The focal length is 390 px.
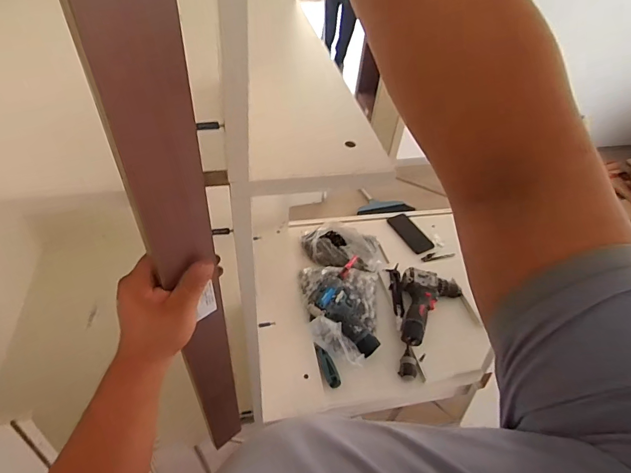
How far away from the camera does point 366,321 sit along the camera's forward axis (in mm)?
990

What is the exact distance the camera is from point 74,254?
1032mm

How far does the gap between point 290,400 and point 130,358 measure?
55.7cm

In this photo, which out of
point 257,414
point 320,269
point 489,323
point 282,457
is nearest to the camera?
point 489,323

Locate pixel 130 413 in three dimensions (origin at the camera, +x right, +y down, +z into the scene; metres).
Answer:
(-0.187, 0.179, 0.391)

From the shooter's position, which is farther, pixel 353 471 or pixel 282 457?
pixel 282 457

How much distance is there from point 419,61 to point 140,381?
0.389 metres

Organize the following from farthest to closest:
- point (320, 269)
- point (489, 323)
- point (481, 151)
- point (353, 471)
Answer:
point (320, 269), point (353, 471), point (489, 323), point (481, 151)

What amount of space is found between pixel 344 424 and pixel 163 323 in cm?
22.0

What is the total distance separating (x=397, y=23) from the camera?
235 millimetres

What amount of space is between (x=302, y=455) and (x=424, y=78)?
35.6 cm

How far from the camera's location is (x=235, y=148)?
31.9cm

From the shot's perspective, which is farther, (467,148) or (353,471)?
(353,471)

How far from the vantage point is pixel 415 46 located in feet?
0.772

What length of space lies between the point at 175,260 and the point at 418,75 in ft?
0.861

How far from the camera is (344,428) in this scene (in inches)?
16.12

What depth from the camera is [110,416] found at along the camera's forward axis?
1.257 feet

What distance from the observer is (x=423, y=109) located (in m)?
0.260

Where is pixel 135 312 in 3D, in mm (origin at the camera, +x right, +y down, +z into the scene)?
(-171, 73, 367)

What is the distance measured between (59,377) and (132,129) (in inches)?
38.41

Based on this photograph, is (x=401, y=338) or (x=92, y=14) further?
(x=401, y=338)

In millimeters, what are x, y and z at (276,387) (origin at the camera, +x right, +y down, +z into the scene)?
(-89, 343, 879)

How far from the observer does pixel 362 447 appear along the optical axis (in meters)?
0.347
